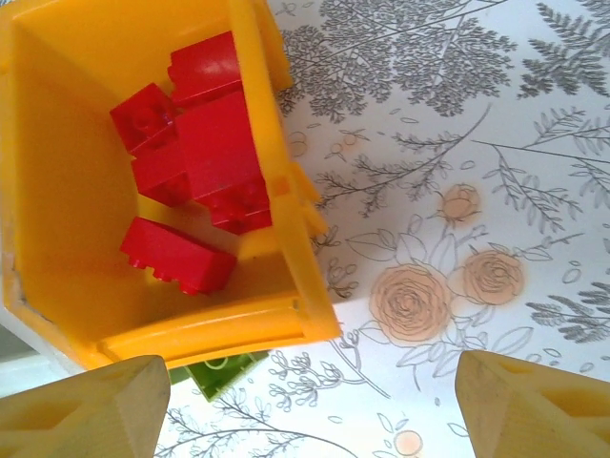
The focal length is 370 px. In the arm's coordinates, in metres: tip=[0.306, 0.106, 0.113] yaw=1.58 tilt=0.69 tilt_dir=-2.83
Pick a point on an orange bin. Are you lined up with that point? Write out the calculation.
Orange bin: pixel (74, 56)
Going straight down, the gripper lands at: (358, 339)
Gap right in the image ≈ -0.134 m
Gap up in the image ≈ 0.146 m
Image right, in the arm's axes = (cos(yaw), sin(yaw)) = (cos(1.58), sin(1.58)) = (-0.009, 1.000)
Image up, in the arm's axes = (-sin(yaw), cos(yaw)) = (-1.000, -0.009)
Move = gap right · image right + gap up · image up = -0.134 · (-0.009, 1.000) + 0.146 · (-1.000, -0.009) = (-0.145, -0.135) m
Goal = tip + move = (0.306, 0.106) + (-0.145, -0.135) = (0.161, -0.029) m
Length of the move = √((-0.145)² + (-0.135)²) = 0.198 m
Lined up (within 0.02 m)? 0.198 ≥ 0.02, so no
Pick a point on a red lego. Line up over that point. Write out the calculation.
Red lego: pixel (202, 267)
Going straight down, the gripper lands at: (358, 339)
Gap right in the image ≈ -0.068 m
Gap up in the image ≈ 0.036 m
Image right, in the arm's axes = (cos(yaw), sin(yaw)) = (cos(1.58), sin(1.58)) = (-0.009, 1.000)
Image up, in the arm's axes = (-sin(yaw), cos(yaw)) = (-1.000, -0.009)
Move = gap right · image right + gap up · image up = -0.068 · (-0.009, 1.000) + 0.036 · (-1.000, -0.009) = (-0.035, -0.068) m
Goal = tip + move = (0.306, 0.106) + (-0.035, -0.068) = (0.271, 0.038) m
Length of the move = √((-0.035)² + (-0.068)²) = 0.076 m
Lined up before moving (within 0.02 m)? 0.076 ≥ 0.02, so no
